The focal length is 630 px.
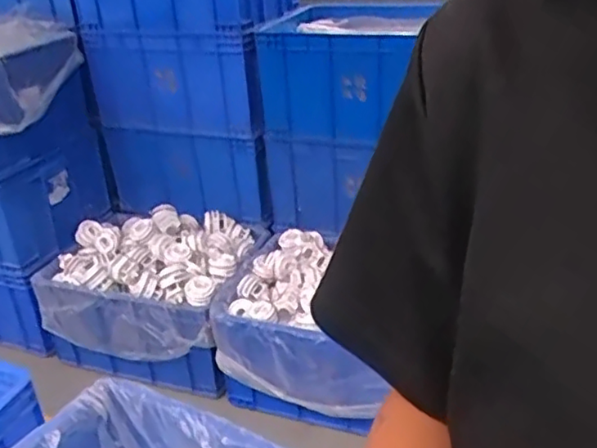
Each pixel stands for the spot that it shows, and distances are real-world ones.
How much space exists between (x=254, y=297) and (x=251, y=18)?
2.233ft

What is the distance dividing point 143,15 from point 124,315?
0.757 metres

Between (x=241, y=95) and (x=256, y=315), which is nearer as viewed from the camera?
(x=256, y=315)

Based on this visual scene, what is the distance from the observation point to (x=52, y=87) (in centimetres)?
167.4

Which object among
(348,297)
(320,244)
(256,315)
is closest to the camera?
(348,297)

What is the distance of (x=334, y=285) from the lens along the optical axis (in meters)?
0.398

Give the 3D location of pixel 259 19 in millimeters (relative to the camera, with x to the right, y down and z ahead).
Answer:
(-97, -512, 1572)

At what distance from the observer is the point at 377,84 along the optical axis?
172.7 centimetres

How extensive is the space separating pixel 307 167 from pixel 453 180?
1444 mm

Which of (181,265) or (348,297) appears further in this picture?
(181,265)

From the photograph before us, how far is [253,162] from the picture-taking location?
1779mm

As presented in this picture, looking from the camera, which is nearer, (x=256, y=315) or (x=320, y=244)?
(x=256, y=315)

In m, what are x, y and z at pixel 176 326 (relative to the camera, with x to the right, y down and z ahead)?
(-0.299, 0.251, 1.539)

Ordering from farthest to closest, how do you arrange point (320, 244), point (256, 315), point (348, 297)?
point (320, 244) > point (256, 315) > point (348, 297)

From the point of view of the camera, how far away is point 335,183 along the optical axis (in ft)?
5.789

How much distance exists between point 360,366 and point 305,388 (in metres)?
0.220

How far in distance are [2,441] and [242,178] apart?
43.19 inches

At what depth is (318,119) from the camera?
1.649 m

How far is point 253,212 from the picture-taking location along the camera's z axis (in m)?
1.843

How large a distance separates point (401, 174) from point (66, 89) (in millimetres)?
1611

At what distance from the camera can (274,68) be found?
59.90 inches

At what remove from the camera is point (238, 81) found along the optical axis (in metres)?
1.618

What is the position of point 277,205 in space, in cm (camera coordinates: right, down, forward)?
(-5.9, -5.2, 179.5)
